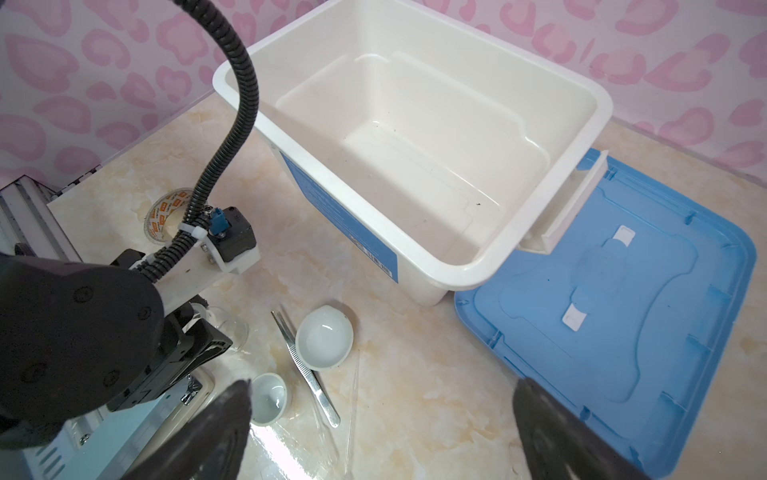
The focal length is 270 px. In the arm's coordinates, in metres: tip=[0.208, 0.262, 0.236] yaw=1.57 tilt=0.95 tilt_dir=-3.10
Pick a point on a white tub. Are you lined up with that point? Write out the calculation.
White tub: pixel (427, 131)
Going straight down, the gripper lands at: (391, 393)
Offset right in the picture ≈ 0.062 m
Offset up in the picture ≈ 0.321 m
Picture right, in the arm's axes = (cos(yaw), sin(yaw)) = (cos(1.57), sin(1.57)) = (0.001, 1.000)
Picture up, in the arm's axes = (-sin(yaw), cos(yaw)) = (-1.000, 0.001)
Move = offset right × picture right + offset up × picture up = 0.062 × (0.001, 1.000) + 0.321 × (-1.000, 0.001) = (-0.321, 0.062) m
Goal = tip + move = (0.208, 0.262) + (-0.321, 0.062) = (-0.113, 0.324) m
Distance to move = √((-0.321)² + 0.062²) = 0.327 m
Lined up (within 0.02 m)? 0.327 ≥ 0.02, so no
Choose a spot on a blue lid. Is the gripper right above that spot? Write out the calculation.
Blue lid: pixel (643, 277)
Going straight down, the gripper lands at: (391, 393)
Offset right in the picture ≈ 0.315 m
Offset up in the picture ≈ 0.118 m
Picture right, in the arm's axes = (cos(yaw), sin(yaw)) = (cos(1.57), sin(1.57)) = (0.001, 1.000)
Picture up, in the arm's axes = (-sin(yaw), cos(yaw)) = (-1.000, 0.001)
Move = offset right × picture right + offset up × picture up = 0.315 × (0.001, 1.000) + 0.118 × (-1.000, 0.001) = (-0.118, 0.315) m
Goal = tip + move = (0.208, 0.262) + (-0.118, 0.315) = (0.090, 0.577) m
Distance to move = √((-0.118)² + 0.315²) = 0.336 m
Lined up (within 0.02 m)? 0.336 ≥ 0.02, so no
